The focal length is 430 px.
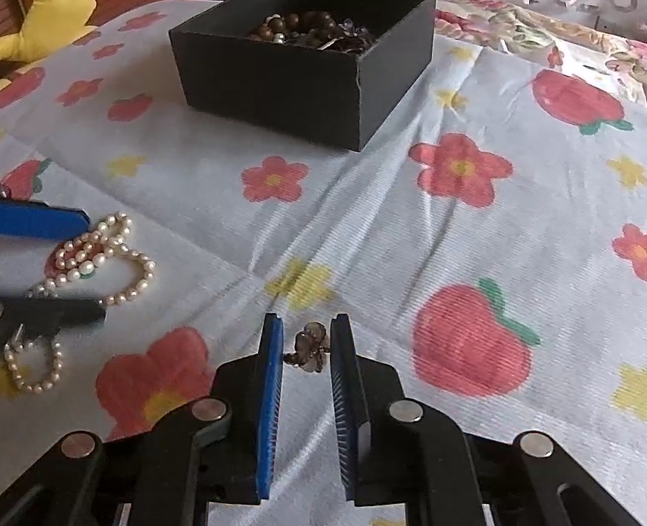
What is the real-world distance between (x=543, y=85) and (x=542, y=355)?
0.217m

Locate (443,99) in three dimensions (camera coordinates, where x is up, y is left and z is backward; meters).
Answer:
(0.104, -0.079, -0.252)

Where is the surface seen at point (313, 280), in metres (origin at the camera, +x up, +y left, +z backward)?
(-0.007, 0.004, -0.174)

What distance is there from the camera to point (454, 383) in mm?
144

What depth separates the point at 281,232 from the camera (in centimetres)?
19.0

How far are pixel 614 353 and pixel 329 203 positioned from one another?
0.482 feet

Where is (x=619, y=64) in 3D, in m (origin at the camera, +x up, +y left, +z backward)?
(0.495, -0.791, -0.825)

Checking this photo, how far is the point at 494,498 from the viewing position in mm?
68

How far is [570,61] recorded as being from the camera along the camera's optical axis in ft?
2.550

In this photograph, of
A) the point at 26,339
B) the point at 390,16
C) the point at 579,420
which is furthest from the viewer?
the point at 390,16

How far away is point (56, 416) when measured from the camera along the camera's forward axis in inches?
5.39

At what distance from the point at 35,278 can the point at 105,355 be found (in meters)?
0.067

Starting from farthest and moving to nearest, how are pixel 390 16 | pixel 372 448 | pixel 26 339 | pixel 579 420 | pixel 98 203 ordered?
pixel 390 16, pixel 98 203, pixel 26 339, pixel 579 420, pixel 372 448

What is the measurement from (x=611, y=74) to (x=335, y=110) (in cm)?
99.8

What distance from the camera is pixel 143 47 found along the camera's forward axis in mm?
333

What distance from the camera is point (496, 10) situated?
39.74 inches

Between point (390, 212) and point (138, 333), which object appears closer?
point (138, 333)

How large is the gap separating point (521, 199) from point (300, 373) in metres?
0.136

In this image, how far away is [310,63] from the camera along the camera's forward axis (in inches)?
7.33

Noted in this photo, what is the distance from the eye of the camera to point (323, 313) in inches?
6.47

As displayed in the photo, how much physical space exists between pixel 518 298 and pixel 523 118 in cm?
13.8

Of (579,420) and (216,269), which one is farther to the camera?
(216,269)
